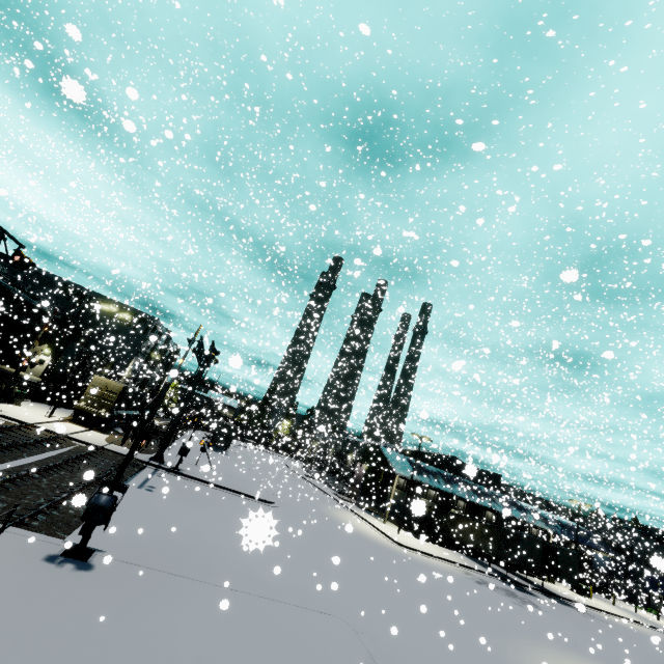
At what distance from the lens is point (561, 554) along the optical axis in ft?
104

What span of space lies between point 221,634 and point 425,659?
7.64 meters

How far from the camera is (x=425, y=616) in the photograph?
15.1 m

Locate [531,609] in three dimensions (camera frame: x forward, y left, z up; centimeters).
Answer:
(840, -505, -702)

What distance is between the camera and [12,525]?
9.52 m

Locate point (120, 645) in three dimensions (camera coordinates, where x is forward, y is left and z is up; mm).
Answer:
(6742, 4288, -6373)

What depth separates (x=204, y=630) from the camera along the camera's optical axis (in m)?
8.16

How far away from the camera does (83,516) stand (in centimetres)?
910

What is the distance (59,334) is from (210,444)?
38.2 m

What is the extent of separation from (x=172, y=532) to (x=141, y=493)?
4.81m

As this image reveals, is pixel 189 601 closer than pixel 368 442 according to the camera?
Yes

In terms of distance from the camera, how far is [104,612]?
750cm

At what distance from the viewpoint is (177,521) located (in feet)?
50.6

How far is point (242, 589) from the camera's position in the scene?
10.7 metres

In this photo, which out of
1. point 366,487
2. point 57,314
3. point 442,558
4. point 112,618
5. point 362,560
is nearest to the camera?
point 112,618

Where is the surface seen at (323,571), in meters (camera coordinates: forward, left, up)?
(16.03, 0.43, -11.55)

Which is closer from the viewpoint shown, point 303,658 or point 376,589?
point 303,658

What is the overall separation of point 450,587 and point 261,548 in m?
26.9

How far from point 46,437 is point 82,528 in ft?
51.2

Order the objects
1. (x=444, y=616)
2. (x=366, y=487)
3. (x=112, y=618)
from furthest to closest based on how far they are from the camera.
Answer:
(x=366, y=487)
(x=444, y=616)
(x=112, y=618)

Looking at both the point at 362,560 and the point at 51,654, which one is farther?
the point at 362,560

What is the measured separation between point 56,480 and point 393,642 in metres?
15.2

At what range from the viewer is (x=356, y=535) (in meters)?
26.5
